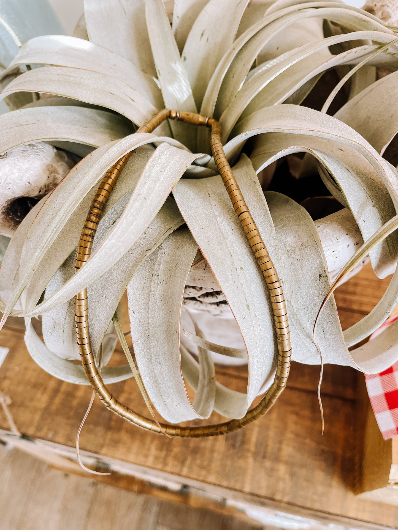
In real life, the vintage brass necklace at (258, 254) is about 7 inches long.
The distance of the white driftwood at (214, 299) from the vintage brass necklace at (258, 254) is about 3 inches.
The true width of the vintage brass necklace at (258, 254) is 4 inches.
From where the picture was taken, the white driftwood at (214, 299) is about 11 inches away.
